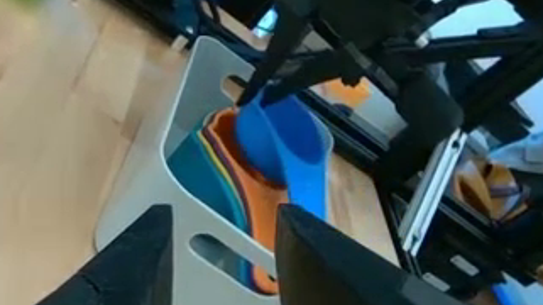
(1) Point (x=354, y=180) and point (x=16, y=5): which is further from the camera?
Solution: Between point (x=354, y=180) and point (x=16, y=5), the greater distance from the camera belongs to point (x=354, y=180).
(2) What depth does the camera see point (x=56, y=199) at?
Solution: Looking through the camera, point (x=56, y=199) is about 31.3cm away.
(3) Find the depth of point (x=197, y=192).
Solution: Looking through the camera, point (x=197, y=192) is about 36.2cm away.
(4) Estimate, in the real 3D scene, the distance from point (x=367, y=244) to point (x=197, y=192).
Solution: Point (x=367, y=244) and point (x=197, y=192) sit about 26.3cm from each other.
(5) Order point (x=367, y=244) and point (x=474, y=277) by distance to the camera: which is closest?
Solution: Of point (x=367, y=244) and point (x=474, y=277), the shallower in depth is point (x=367, y=244).
(6) Measure the straight-line distance from point (x=474, y=277) to point (x=354, y=180).
Solution: The straight-line distance between point (x=474, y=277) and point (x=354, y=180) is 25.0cm.
